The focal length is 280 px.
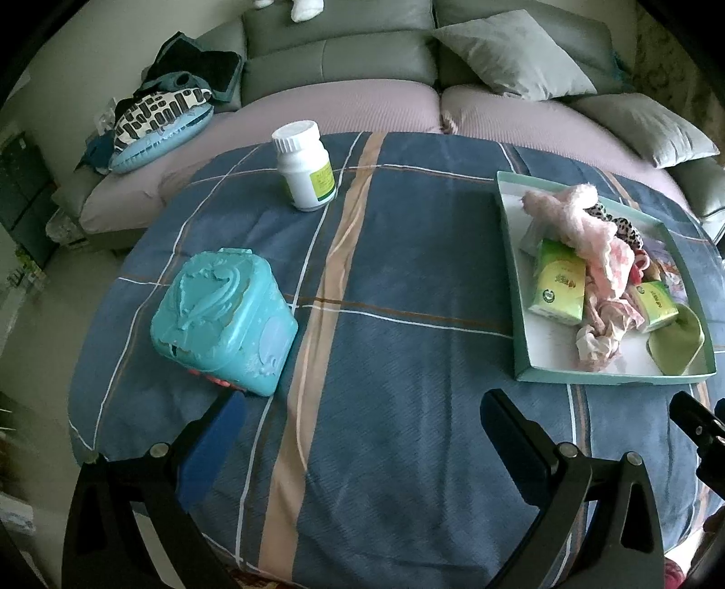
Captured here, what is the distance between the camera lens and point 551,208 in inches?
6.53

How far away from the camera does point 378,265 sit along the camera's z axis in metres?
0.242

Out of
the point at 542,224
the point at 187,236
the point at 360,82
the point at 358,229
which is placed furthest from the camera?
the point at 360,82

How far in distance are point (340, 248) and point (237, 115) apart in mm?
774

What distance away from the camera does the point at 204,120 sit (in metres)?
0.684

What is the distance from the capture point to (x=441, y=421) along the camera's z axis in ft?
0.548

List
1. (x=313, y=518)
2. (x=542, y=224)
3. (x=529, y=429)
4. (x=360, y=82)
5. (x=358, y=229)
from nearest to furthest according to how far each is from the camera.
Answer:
1. (x=529, y=429)
2. (x=313, y=518)
3. (x=542, y=224)
4. (x=358, y=229)
5. (x=360, y=82)

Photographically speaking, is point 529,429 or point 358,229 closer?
point 529,429

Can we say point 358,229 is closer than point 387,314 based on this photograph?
No

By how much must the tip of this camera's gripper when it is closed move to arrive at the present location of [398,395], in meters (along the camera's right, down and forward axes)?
(0.026, 0.022, 0.050)

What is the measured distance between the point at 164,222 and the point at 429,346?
1.361 feet

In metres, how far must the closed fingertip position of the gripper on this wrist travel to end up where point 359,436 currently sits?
0.060

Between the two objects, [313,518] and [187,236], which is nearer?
[313,518]

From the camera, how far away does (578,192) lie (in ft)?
0.524

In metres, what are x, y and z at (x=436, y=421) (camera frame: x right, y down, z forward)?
(0.049, 0.072, 0.167)

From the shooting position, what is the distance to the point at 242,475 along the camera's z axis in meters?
0.158

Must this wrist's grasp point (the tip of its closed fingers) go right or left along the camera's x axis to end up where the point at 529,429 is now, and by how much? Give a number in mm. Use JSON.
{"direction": "right", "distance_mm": 56}

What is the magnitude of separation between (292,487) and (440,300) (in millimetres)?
177

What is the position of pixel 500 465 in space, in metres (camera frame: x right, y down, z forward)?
(0.090, 0.101, 0.144)

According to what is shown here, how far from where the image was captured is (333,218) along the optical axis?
28.5cm

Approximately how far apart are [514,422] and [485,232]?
21.7 centimetres

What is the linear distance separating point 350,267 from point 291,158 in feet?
0.433

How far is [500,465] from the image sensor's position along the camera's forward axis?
14.4cm

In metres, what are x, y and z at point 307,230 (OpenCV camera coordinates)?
(-0.056, -0.085, 0.279)

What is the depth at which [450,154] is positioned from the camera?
0.332m

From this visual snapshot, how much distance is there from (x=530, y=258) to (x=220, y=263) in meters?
0.258

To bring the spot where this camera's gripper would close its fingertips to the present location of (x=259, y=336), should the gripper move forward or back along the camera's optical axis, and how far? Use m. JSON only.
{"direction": "forward", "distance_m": 0.030}
